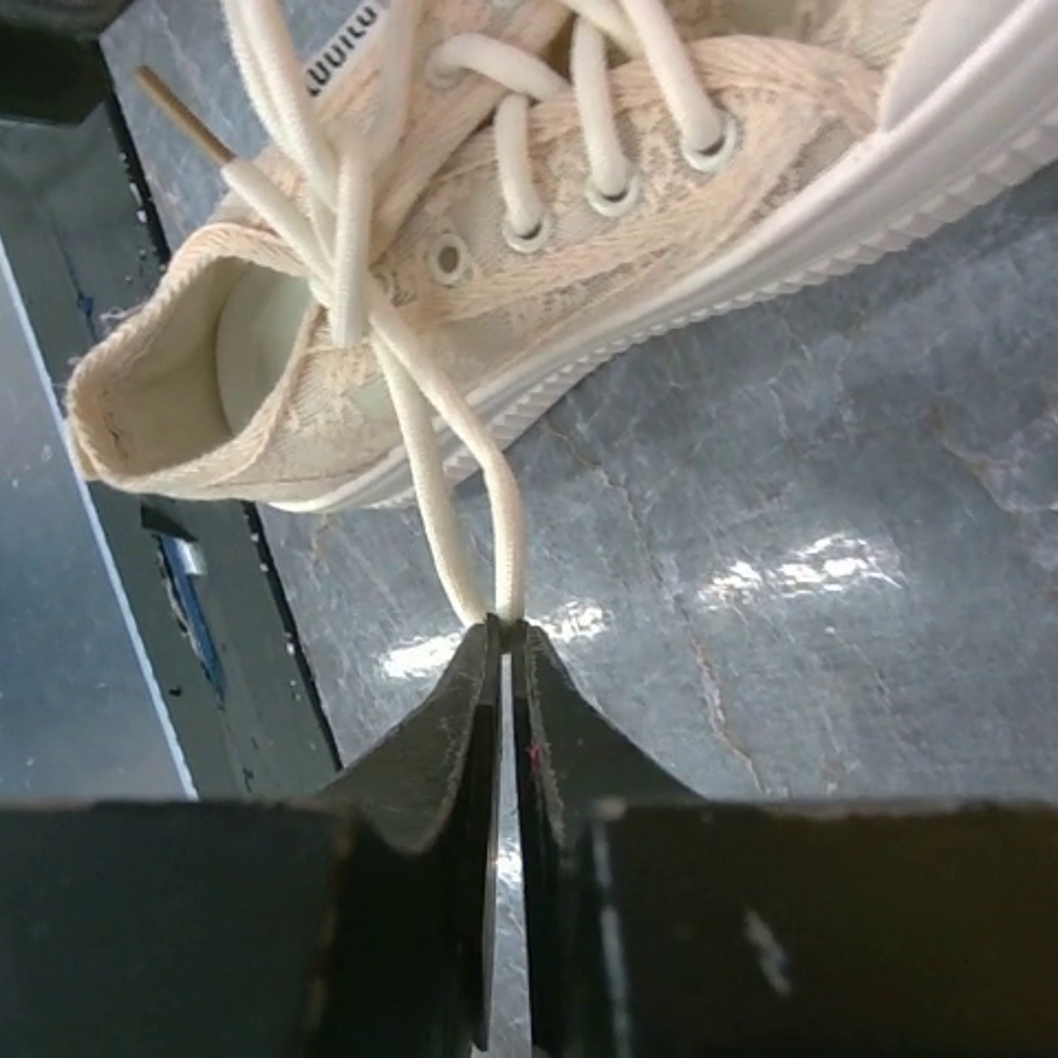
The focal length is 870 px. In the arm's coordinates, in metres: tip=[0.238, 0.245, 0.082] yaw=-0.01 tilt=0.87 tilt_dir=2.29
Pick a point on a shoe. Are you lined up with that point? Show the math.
Shoe: at (898, 115)
Going straight down, the gripper lands at: (699, 556)
Offset right in the picture ≈ 0.050 m
Offset up in the picture ≈ 0.084 m
Picture right, in the arm's axes = (cos(yaw), sin(yaw)) = (cos(-0.01), sin(-0.01)) = (1.000, -0.010)
Picture up, in the arm's axes = (-sin(yaw), cos(yaw)) = (0.010, 1.000)
Move = offset right × picture right + offset up × picture up = 0.050 × (1.000, -0.010) + 0.084 × (0.010, 1.000) = (0.051, 0.084) m
Goal = tip + move = (0.238, 0.245) + (0.051, 0.084) = (0.289, 0.329) m
Distance to move = √(0.051² + 0.084²) = 0.098 m
Lined up (within 0.02 m)? 0.098 ≥ 0.02, so no
